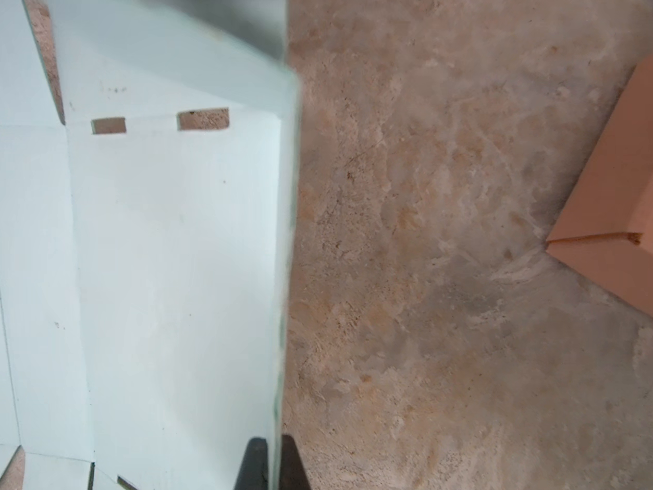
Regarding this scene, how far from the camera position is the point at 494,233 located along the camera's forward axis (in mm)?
201

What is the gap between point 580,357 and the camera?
206mm

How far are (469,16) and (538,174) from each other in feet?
0.279

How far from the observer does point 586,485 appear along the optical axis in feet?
0.666

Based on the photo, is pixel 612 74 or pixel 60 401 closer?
pixel 60 401

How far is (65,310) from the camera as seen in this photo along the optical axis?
0.486ft

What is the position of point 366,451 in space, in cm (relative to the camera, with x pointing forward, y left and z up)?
(18.3, -1.9, -9.9)

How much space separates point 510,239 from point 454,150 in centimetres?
5.1

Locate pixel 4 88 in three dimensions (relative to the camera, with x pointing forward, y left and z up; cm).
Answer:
(13.6, 14.4, 6.6)

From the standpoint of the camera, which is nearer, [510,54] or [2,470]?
[2,470]

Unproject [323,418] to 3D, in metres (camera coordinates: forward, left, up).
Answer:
(0.180, 0.003, -0.083)

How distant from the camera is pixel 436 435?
0.190 meters

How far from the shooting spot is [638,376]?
0.691ft

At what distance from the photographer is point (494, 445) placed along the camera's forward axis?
195 mm

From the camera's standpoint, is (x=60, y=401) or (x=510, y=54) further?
(x=510, y=54)

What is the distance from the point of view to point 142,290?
13.4cm

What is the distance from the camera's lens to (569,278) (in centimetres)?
20.7

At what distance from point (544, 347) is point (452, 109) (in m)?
0.124

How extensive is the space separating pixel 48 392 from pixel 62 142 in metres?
0.113

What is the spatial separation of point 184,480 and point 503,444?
0.159m
